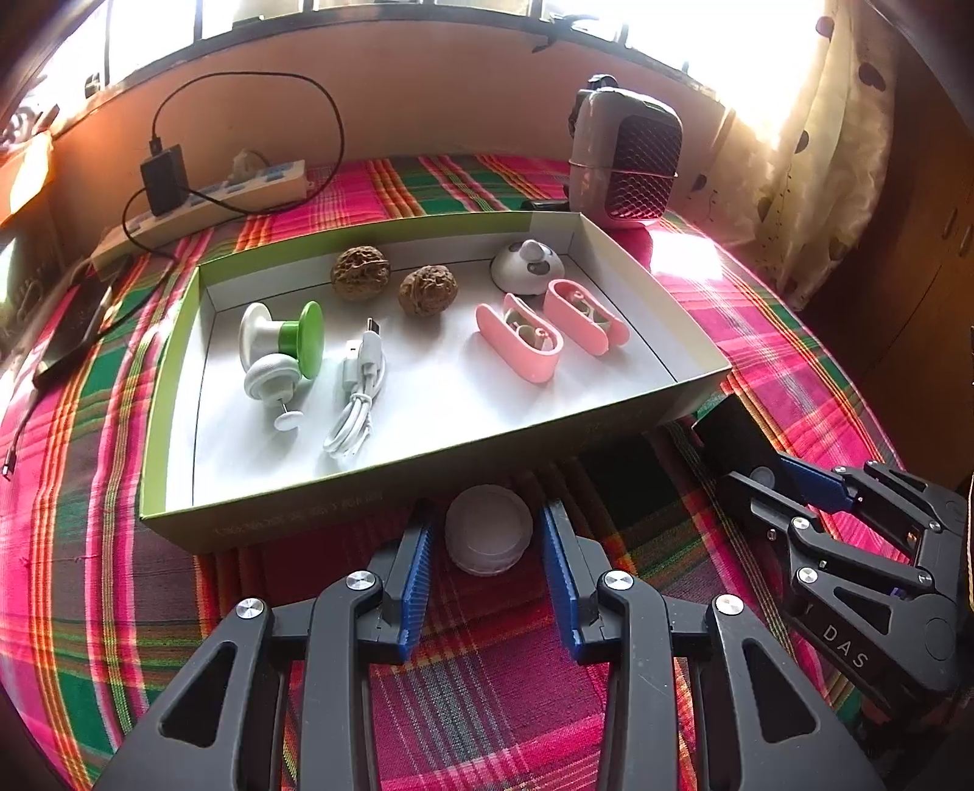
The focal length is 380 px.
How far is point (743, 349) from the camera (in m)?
0.217
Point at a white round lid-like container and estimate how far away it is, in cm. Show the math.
Pixel: (488, 536)
Endpoints: (444, 530), (533, 530)
Apparent size = 533 - 444 = 89 px
True size ≈ 2.8 cm
Depth = focal length * true size / apparent size = 380 * 2.8 / 89 = 12.0 cm
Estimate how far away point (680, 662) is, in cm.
10.2
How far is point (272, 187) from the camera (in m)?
0.257
